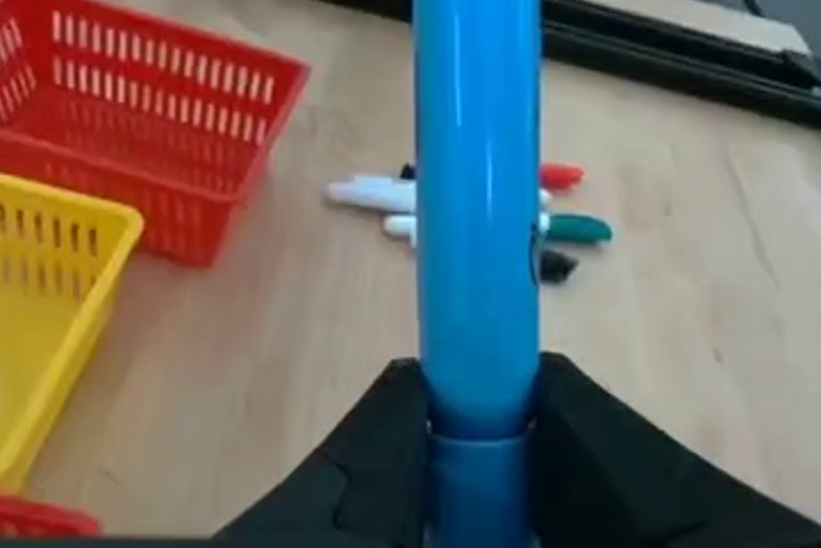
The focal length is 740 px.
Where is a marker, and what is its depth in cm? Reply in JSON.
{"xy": [476, 167], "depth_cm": 9.1}
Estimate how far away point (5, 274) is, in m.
0.296
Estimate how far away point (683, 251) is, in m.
0.426
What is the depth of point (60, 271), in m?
0.293
